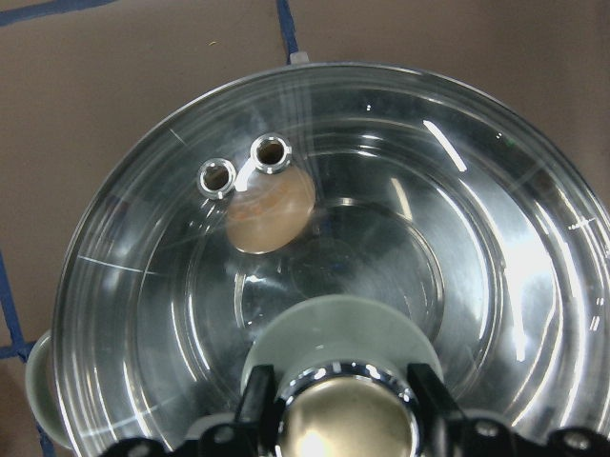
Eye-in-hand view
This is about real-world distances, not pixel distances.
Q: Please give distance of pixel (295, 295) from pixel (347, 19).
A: Around 19.2 centimetres.
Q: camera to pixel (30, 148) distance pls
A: Around 31.6 centimetres.
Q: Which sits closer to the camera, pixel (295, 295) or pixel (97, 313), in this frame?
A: Pixel (97, 313).
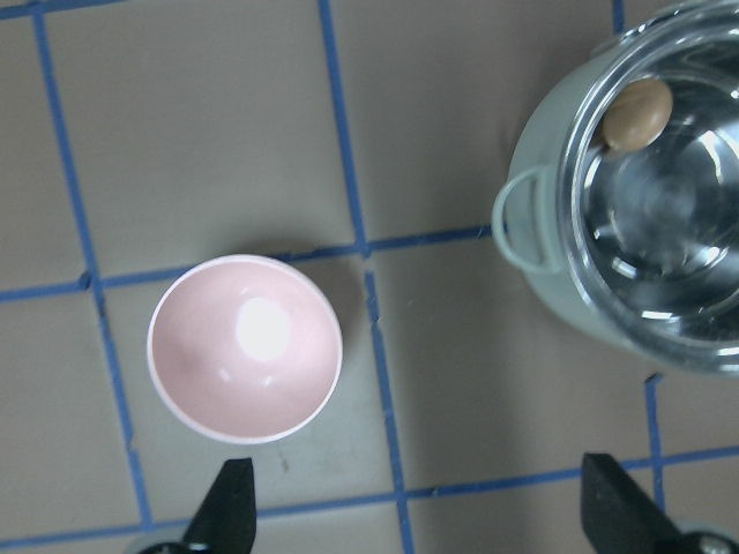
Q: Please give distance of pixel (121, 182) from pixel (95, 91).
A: Around 8.2 centimetres.
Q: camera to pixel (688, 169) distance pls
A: Around 42.5 centimetres.
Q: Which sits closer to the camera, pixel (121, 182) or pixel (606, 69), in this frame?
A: Pixel (606, 69).
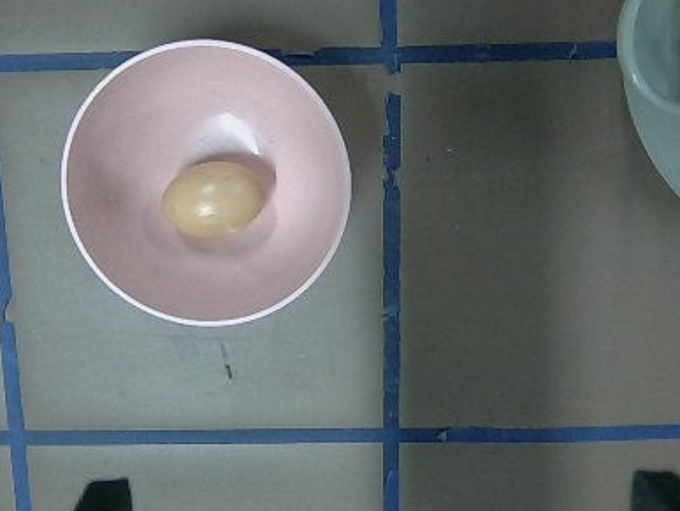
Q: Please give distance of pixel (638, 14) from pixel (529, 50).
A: Around 8.4 centimetres.
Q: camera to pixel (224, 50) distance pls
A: Around 40.2 centimetres.
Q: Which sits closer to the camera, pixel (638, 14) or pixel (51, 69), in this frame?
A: Pixel (638, 14).
